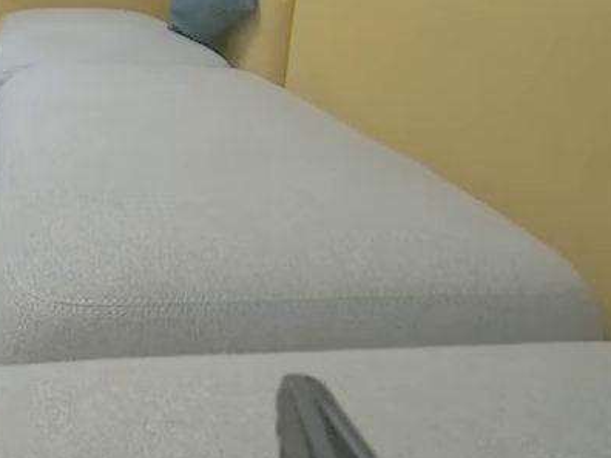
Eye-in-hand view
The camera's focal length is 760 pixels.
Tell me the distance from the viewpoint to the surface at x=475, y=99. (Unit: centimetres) 102.7 centimetres
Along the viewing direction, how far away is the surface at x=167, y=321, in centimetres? 58.8 centimetres
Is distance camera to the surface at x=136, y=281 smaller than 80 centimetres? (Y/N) Y
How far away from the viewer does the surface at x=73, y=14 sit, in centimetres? 237.1 centimetres
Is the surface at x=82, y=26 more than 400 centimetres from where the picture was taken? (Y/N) N
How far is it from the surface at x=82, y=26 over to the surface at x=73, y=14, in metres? 0.323 metres
